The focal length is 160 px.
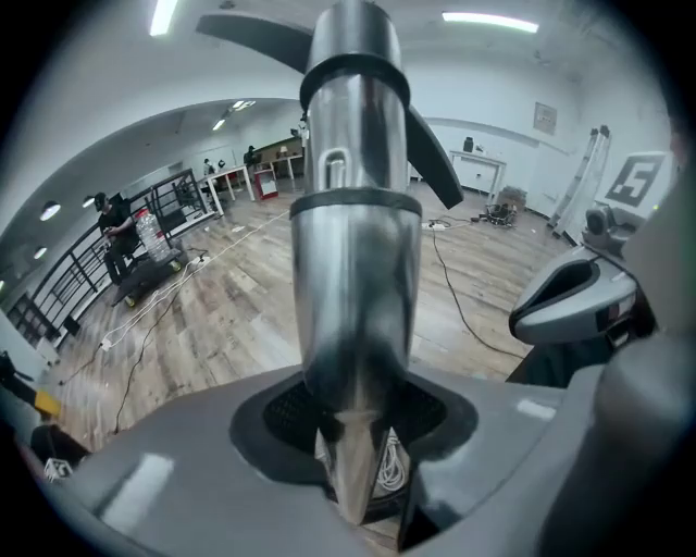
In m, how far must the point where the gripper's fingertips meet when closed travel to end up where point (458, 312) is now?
0.821

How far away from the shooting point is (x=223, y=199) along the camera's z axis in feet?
11.713

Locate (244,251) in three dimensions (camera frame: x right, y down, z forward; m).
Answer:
(-0.931, -0.246, 1.293)

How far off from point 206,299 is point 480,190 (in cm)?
466.5

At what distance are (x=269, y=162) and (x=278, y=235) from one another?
5.582 m

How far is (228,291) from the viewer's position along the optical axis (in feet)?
3.056

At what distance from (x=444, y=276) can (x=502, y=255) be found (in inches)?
29.84

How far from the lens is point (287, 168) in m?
5.131

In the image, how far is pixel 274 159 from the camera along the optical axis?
5113mm

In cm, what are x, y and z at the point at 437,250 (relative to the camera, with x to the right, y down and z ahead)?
(65.5, -21.8, 114.0)

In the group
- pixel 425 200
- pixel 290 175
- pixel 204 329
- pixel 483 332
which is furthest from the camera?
pixel 290 175

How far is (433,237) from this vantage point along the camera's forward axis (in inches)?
51.01

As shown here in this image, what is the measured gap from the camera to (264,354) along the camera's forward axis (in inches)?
24.72

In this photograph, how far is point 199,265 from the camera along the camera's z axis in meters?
1.183

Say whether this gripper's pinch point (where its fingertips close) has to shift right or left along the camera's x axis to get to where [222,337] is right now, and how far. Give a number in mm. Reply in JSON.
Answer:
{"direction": "left", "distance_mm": 648}

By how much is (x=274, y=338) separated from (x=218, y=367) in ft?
0.984

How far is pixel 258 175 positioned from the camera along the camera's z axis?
2464mm

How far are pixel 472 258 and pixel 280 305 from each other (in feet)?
4.386

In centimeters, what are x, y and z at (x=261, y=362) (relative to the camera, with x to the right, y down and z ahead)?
(-37.0, 34.8, 59.7)

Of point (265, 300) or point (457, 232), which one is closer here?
point (265, 300)

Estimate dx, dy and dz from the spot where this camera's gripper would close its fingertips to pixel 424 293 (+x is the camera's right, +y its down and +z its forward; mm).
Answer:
(392, 19, 730)

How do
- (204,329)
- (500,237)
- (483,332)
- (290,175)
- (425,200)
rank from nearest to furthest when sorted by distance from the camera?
1. (483,332)
2. (204,329)
3. (500,237)
4. (425,200)
5. (290,175)

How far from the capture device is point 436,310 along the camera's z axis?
750 mm

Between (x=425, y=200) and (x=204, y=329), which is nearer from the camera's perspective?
(x=204, y=329)

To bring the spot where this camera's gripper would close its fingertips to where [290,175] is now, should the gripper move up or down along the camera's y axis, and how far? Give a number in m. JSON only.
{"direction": "up", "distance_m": 3.489}

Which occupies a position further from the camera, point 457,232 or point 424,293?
point 457,232

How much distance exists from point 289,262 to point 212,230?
5.770ft
